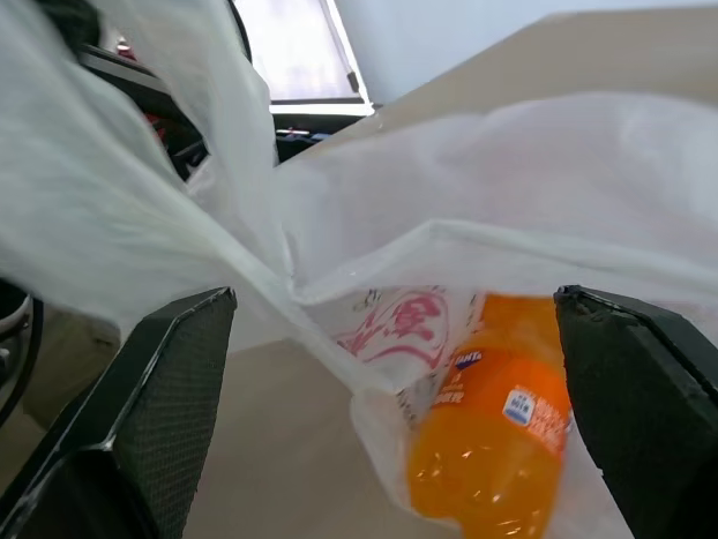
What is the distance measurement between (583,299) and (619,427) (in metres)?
0.025

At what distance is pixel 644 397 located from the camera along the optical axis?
0.070m

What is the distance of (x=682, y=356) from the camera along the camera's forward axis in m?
0.067

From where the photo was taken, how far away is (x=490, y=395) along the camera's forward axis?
0.555ft

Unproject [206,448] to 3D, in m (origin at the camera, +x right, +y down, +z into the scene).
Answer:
(-0.029, 0.034, 0.086)

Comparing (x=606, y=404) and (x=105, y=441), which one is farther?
(x=606, y=404)

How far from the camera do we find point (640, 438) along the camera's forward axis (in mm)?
71

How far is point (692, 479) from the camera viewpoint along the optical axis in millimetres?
61

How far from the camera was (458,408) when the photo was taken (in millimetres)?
171

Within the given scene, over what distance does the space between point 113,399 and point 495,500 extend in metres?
0.134

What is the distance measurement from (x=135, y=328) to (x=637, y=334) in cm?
8.3

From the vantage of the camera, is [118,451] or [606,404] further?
[606,404]

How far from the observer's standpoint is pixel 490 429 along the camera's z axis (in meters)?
0.161

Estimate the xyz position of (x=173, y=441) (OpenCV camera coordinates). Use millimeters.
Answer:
(-28, 26, 69)

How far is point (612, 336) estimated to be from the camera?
0.079m

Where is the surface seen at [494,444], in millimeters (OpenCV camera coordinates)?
(47, 61, 158)

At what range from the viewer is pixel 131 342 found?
0.072 meters

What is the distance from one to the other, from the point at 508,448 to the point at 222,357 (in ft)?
0.362

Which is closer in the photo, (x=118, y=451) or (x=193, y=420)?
(x=118, y=451)
